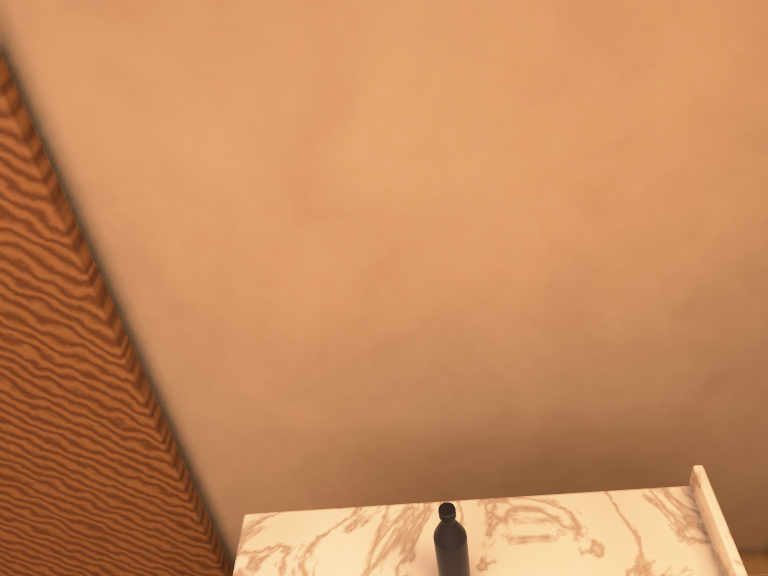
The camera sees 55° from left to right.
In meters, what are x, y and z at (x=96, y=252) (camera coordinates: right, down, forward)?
(-0.623, -0.077, 1.598)

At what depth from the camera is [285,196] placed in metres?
1.506

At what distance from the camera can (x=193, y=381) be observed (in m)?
1.835

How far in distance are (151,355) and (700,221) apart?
128.1cm

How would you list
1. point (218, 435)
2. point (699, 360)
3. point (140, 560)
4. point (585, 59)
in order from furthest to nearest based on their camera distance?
point (140, 560) → point (218, 435) → point (699, 360) → point (585, 59)

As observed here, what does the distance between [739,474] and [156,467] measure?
5.174ft

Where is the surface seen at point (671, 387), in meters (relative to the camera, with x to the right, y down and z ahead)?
(0.712, 0.246, 1.825)

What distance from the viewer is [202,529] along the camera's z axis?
2104 millimetres

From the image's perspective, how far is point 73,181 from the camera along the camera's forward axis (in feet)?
4.892

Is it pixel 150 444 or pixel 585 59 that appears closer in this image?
pixel 585 59

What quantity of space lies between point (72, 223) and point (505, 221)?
0.893 metres

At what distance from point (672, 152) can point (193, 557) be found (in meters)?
1.722

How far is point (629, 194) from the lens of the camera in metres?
1.491

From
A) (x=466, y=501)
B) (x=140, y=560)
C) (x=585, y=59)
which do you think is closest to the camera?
(x=585, y=59)

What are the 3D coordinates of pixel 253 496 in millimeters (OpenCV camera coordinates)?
(-375, 599, 2116)

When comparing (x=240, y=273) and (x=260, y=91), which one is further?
(x=240, y=273)

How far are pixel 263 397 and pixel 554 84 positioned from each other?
3.393 ft

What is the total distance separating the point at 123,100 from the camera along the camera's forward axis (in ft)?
4.538

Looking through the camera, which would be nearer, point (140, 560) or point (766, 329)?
point (766, 329)

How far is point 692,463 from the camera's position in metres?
2.000

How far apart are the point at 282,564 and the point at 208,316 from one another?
593 mm

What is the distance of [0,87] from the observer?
1304 mm

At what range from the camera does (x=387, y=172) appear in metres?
1.469
